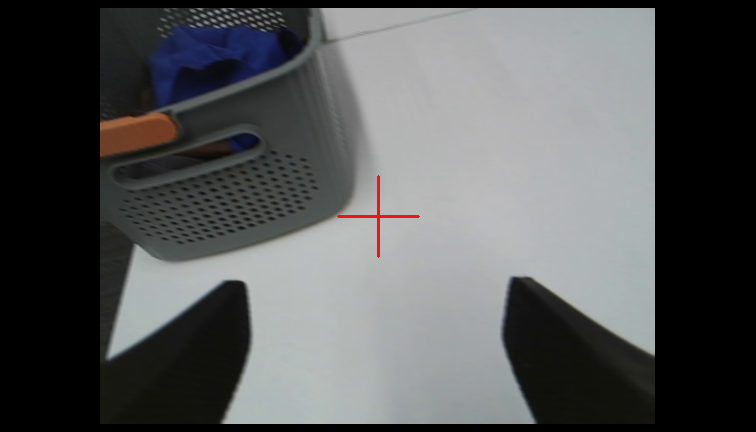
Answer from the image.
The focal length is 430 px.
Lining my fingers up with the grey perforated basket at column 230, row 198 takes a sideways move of 5.0 inches to the left.
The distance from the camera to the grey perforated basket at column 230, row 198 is 15.3 inches.
